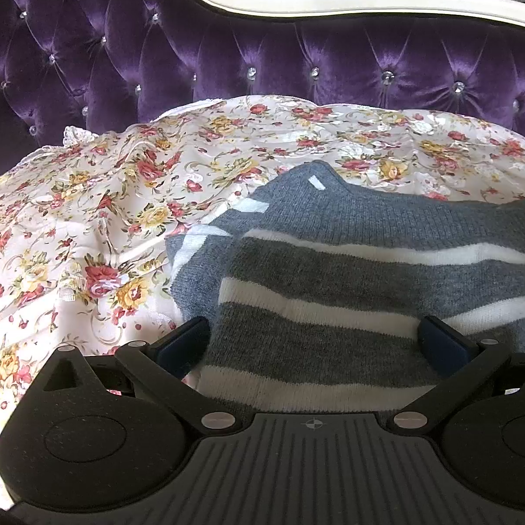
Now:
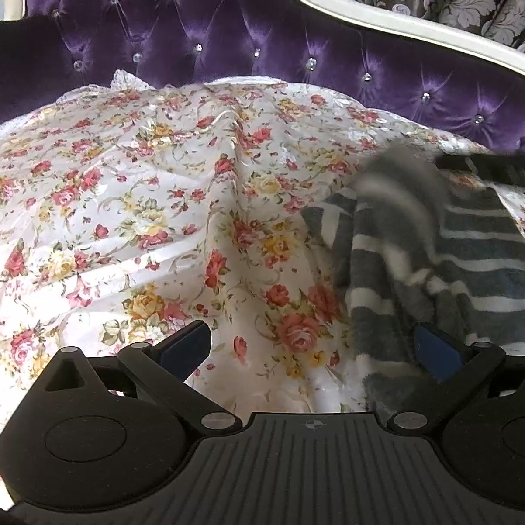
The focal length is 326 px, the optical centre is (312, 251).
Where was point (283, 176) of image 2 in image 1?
[177, 201]
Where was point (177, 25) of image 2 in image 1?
[111, 69]
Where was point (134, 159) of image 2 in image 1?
[45, 213]
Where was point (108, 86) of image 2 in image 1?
[60, 144]
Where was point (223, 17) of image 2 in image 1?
[151, 49]
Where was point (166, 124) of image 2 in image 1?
[87, 171]
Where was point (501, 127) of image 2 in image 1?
[488, 89]
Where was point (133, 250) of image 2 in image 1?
[13, 308]
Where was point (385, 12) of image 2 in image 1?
out of view
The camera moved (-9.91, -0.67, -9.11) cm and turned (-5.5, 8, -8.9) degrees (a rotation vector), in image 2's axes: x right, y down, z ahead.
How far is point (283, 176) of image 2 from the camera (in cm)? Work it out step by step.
Match in image 1: (177, 201)
Lens distortion: too large to triangulate
Estimated depth ≈ 30.6 cm
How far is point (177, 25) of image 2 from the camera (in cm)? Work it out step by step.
Match in image 1: (111, 69)
Lens distortion: too large to triangulate
Estimated depth ≈ 40.2 cm
